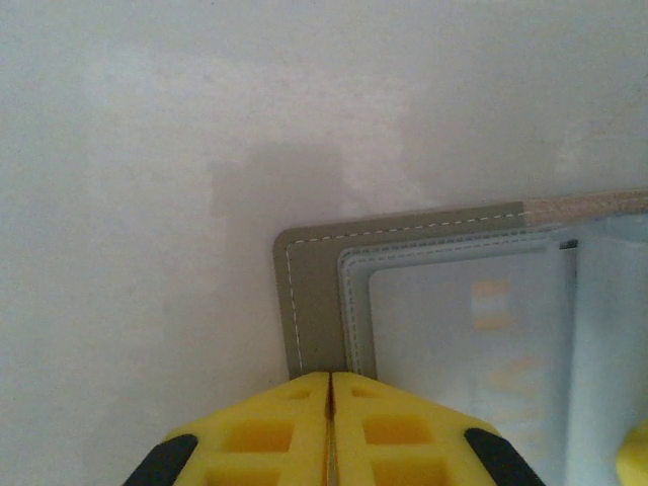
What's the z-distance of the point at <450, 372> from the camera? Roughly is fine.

10 cm

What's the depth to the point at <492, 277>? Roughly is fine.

9 cm

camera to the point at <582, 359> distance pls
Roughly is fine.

10 cm

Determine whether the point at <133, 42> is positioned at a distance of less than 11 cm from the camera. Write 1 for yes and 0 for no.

1

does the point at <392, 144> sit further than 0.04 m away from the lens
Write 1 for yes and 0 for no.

1

